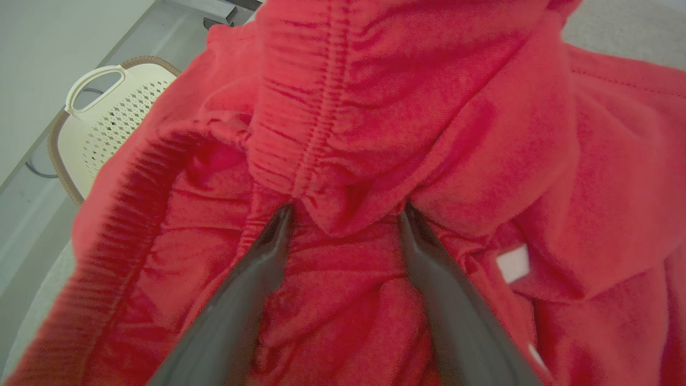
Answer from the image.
Query: Is the spot at (614, 38) less than 6 centimetres from the camera? Yes or no?
Result: No
Query: Depth estimate for the spot at (605, 21), please. Answer in centimeters. No need to be exact.
Result: 15 centimetres
Query: Measure the straight-line distance from the spot at (103, 129) to the spot at (605, 21). Answer in centimeters. No need to be exact.
Result: 71 centimetres
Query: How far is the spot at (103, 129) from where the picture was taken? Answer in centimeters. No need to be exact.
Result: 48 centimetres
Query: At what distance from the camera does the spot at (53, 139) appear? Answer in centimeters. No need to be exact.
Result: 43 centimetres
Query: Measure the spot at (614, 38) to the spot at (53, 139), straight line. Answer in centimeters. No need to be exact.
Result: 73 centimetres
